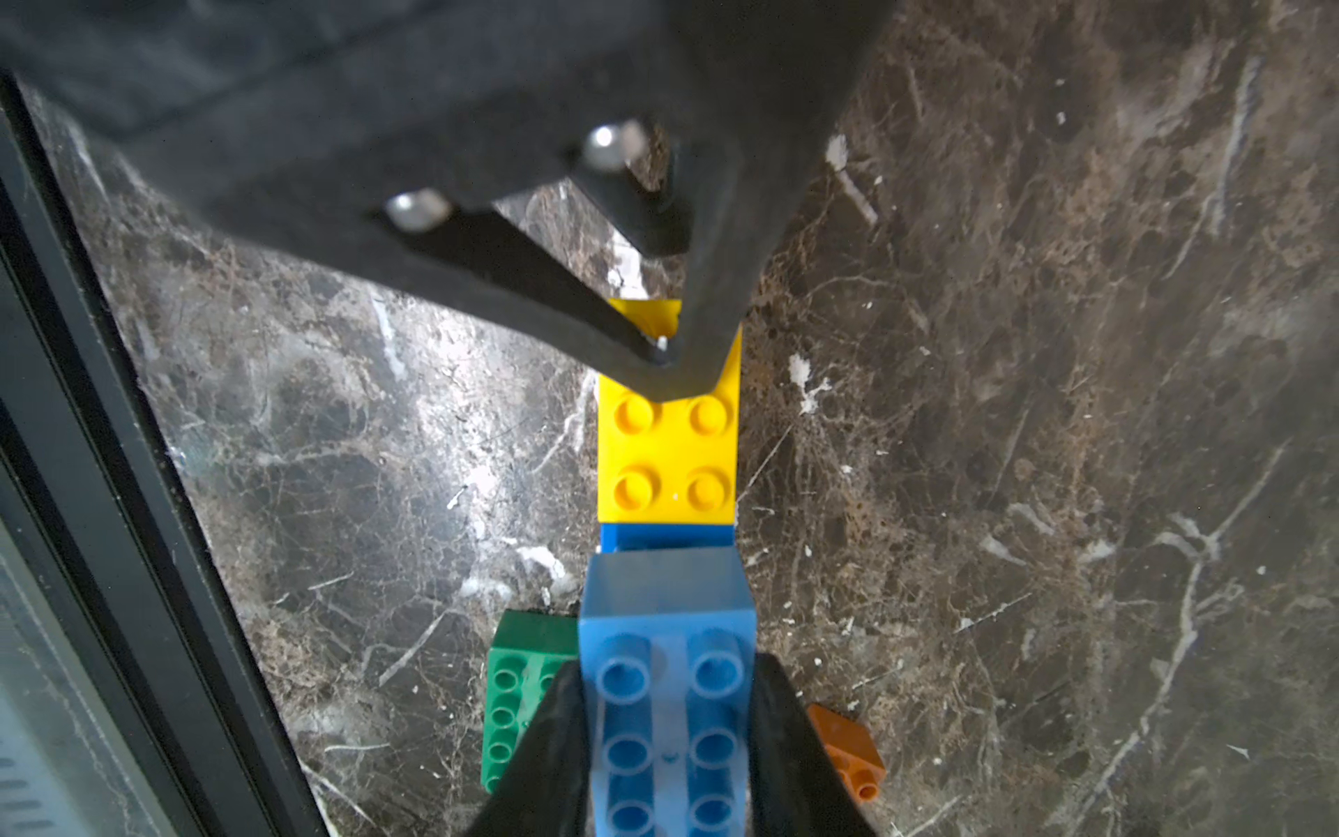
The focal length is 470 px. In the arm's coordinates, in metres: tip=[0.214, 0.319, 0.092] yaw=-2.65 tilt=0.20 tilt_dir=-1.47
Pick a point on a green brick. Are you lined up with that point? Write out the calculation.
Green brick: at (532, 649)
Going straight down, the gripper lands at: (670, 686)
Error right in the image ≈ -0.044 m
Error up in the image ≈ -0.047 m (measured parallel to the ground, though from here the point appears above the landing spot)
Image right, in the arm's axes = (cos(yaw), sin(yaw)) = (cos(-2.65), sin(-2.65)) = (-0.882, -0.472)
Image up, in the arm's axes = (-sin(yaw), cos(yaw)) = (0.472, -0.882)
Move = error right · image right + error up · image up = -0.044 · (-0.882, -0.472) + (-0.047) · (0.472, -0.882) = (0.017, 0.062) m
Goal = tip + move = (0.214, 0.319) + (0.017, 0.062) = (0.231, 0.381) m
Length of the move = √(0.017² + 0.062²) = 0.064 m
Lined up (within 0.02 m)? 0.064 ≥ 0.02, so no
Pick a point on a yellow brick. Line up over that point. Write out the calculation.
Yellow brick: at (667, 446)
Going straight down, the gripper lands at: (670, 686)
Error right in the image ≈ 0.001 m
Error up in the image ≈ 0.040 m
Image right, in the arm's axes = (cos(yaw), sin(yaw)) = (cos(-2.65), sin(-2.65)) = (-0.882, -0.472)
Image up, in the arm's axes = (-sin(yaw), cos(yaw)) = (0.472, -0.882)
Move = error right · image right + error up · image up = 0.001 · (-0.882, -0.472) + 0.040 · (0.472, -0.882) = (0.018, -0.036) m
Goal = tip + move = (0.214, 0.319) + (0.018, -0.036) = (0.232, 0.283) m
Length of the move = √(0.018² + (-0.036)²) = 0.040 m
Lined up to begin with (within 0.02 m)? 0.040 ≥ 0.02, so no
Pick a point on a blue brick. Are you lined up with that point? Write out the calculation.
Blue brick: at (621, 536)
Going straight down, the gripper lands at: (670, 686)
Error right in the image ≈ -0.010 m
Error up in the image ≈ 0.019 m
Image right, in the arm's axes = (cos(yaw), sin(yaw)) = (cos(-2.65), sin(-2.65)) = (-0.882, -0.472)
Image up, in the arm's axes = (-sin(yaw), cos(yaw)) = (0.472, -0.882)
Move = error right · image right + error up · image up = -0.010 · (-0.882, -0.472) + 0.019 · (0.472, -0.882) = (0.018, -0.012) m
Goal = tip + move = (0.214, 0.319) + (0.018, -0.012) = (0.232, 0.307) m
Length of the move = √(0.018² + (-0.012)²) = 0.022 m
Lined up (within 0.02 m)? 0.022 ≥ 0.02, so no
